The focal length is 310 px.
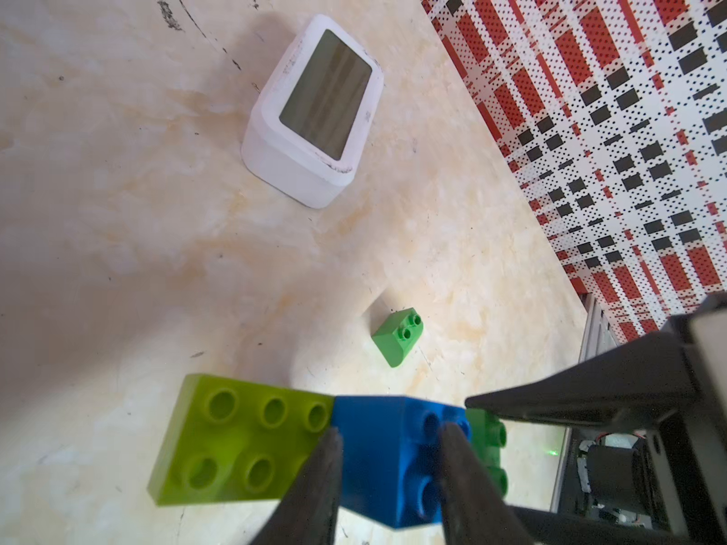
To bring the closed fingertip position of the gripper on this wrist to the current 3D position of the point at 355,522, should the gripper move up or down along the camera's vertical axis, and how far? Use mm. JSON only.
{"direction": "down", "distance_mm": 109}

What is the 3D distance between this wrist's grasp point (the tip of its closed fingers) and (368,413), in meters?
0.010

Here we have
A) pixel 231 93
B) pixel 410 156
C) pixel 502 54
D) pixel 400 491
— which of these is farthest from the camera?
pixel 502 54

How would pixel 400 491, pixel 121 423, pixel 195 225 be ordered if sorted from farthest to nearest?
pixel 195 225 > pixel 121 423 > pixel 400 491

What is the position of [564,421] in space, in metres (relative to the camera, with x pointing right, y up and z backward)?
(0.090, -0.062, -0.131)

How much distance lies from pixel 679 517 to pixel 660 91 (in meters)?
0.483

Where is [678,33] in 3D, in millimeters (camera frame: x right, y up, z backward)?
(377, 268, -333)

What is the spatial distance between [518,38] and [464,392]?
474 millimetres

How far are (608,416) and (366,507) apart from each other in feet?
0.352

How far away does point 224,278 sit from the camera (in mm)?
203

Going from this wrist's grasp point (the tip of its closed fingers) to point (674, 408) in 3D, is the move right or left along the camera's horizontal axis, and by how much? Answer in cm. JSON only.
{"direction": "right", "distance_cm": 9.9}

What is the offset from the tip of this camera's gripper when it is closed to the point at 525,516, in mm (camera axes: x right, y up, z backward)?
(51, -34, -13)

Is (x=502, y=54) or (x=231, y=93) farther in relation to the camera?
(x=502, y=54)

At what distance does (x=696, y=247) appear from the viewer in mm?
424

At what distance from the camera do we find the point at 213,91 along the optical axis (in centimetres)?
23.1

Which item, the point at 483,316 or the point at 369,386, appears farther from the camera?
the point at 483,316

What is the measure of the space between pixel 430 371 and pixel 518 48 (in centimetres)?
46.2

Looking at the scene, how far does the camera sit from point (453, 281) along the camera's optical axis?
33.2 cm

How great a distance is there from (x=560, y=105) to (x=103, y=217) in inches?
21.78

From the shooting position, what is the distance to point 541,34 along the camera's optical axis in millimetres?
414

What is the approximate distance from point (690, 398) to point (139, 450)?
9.06 inches

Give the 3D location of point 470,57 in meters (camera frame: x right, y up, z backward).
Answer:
(0.176, 0.327, -0.481)

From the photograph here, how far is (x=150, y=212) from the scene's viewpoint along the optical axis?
0.190 meters

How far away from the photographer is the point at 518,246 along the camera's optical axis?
436 millimetres

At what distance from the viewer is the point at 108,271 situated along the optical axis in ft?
0.568

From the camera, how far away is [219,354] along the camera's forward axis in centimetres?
19.1

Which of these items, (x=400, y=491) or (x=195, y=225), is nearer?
(x=400, y=491)
